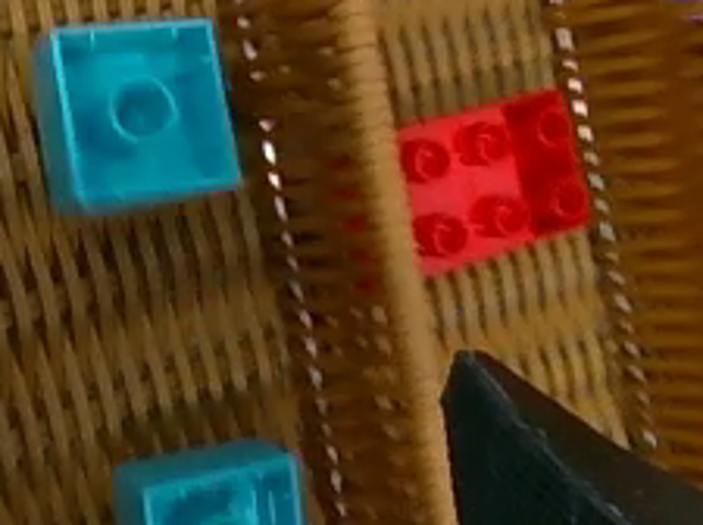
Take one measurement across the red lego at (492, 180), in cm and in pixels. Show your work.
Physical span ≈ 3.1 cm
Endpoints: (474, 111), (510, 250)
Apparent span = √((510 - 474)² + (250 - 111)²) = 144 px
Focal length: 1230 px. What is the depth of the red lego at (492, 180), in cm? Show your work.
Depth = focal length × physical span / apparent span = 1230 × 3.1 / 144 = 26.5 cm
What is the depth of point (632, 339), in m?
0.28
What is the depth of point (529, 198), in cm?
26.2
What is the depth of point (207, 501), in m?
0.23
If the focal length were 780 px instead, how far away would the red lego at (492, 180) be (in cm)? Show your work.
Depth = focal length × physical span / apparent span = 780 × 3.1 / 144 = 16.8 cm
